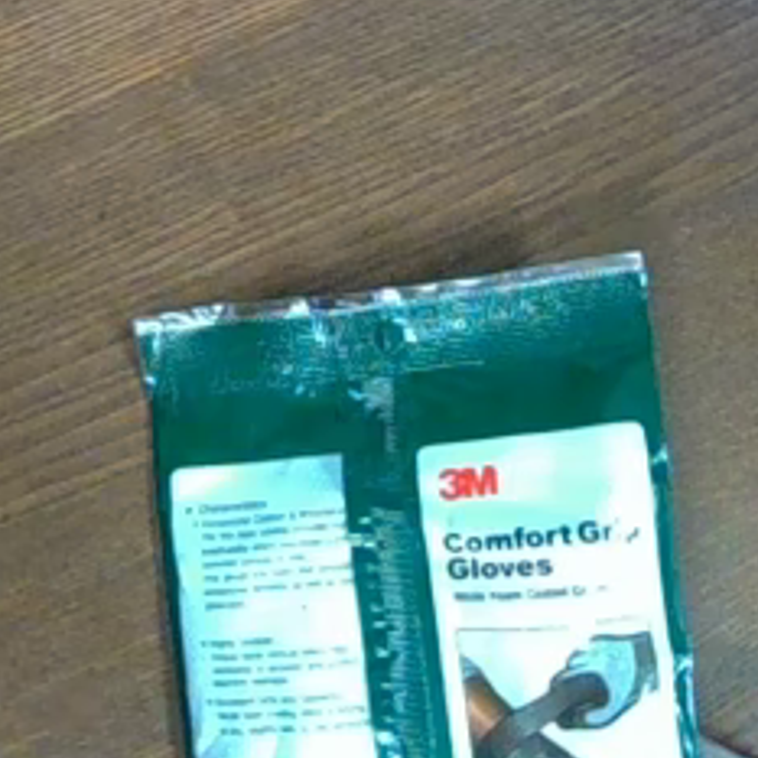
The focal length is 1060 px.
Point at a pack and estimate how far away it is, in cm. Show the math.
Position in the image: (427, 538)
Edge pixels: (166, 590), (673, 531)
Size in the image = sqrt((673 - 166)^2 + (590 - 531)^2) = 510 px
Actual size: about 13.7 cm
Distance = focal length * actual size / size in the image = 1060 * 13.7 / 510 = 28.5 cm
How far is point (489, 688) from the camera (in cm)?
27.1
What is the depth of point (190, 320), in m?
0.30
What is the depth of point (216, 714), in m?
0.28
